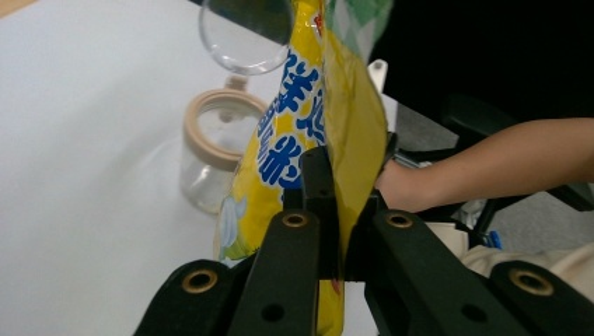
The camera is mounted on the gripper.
Compute the depth difference, pixel (181,88) minus the round lid at pixel (245,35).
Answer:
About 12.1 cm.
What is the true 3D distance from the round lid at pixel (245,35) to pixel (87,181)?
Answer:
About 19.5 cm.
Is pixel (422,202) nearer than 40 cm to the camera or not?
Answer:
Yes
